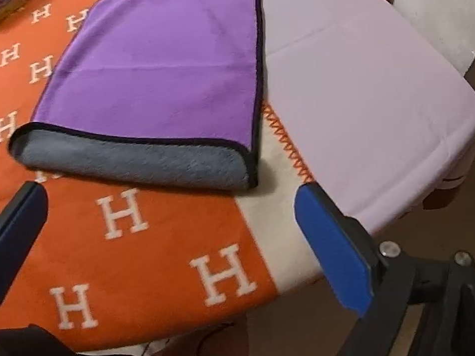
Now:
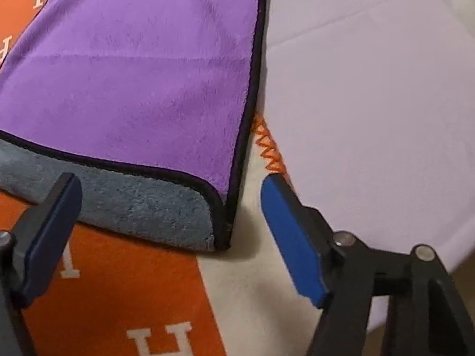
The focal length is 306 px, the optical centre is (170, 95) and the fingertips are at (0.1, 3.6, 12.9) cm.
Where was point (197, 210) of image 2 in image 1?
[234, 161]
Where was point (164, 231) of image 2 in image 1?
[213, 177]
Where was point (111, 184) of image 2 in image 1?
[169, 153]
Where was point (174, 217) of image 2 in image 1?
[218, 167]
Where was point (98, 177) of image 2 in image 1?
[158, 150]
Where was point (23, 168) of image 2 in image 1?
[93, 152]
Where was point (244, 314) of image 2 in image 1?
[274, 232]
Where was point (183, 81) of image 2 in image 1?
[209, 81]
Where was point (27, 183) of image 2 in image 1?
[100, 162]
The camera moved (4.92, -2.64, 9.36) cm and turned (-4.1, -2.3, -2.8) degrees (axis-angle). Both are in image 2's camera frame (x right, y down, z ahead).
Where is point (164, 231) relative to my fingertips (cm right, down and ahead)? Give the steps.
Match in image 1: (213, 177)
Lens distortion: too large to triangulate
Depth ≈ 17.0 cm
Right of the camera ≈ -0.4 cm
Down from the camera ≈ 8.1 cm
From the fingertips = (right, down, depth) - fingertips = (-0.4, 8.1, 17.0) - (0.1, 3.6, 12.9) = (-0.5, 4.5, 4.1) cm
Between the fingers? no
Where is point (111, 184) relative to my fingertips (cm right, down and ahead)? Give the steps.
Match in image 1: (169, 153)
Lens distortion: small
Without the rotation = (169, 153) rotated by (4.1, 2.3, 2.8) degrees = (179, 131)
Shift in x = 179 - 111 = 68 px
Pixels from centre = 179 - 170 = 9 px
Depth = (focal length · move right - pixels from centre · move ahead) / shift = (306 · 4.92 - 9 · 9.36) / 68 = (1505.52 - 84.24) / 68 = 1421.28 / 68 = 20.9 cm
Right of the camera ≈ -4.2 cm
Down from the camera ≈ 6.3 cm
From the fingertips = (right, down, depth) - fingertips = (-4.2, 6.3, 20.9) - (0.1, 3.6, 12.9) = (-4.3, 2.7, 8.0) cm
Between the fingers? no
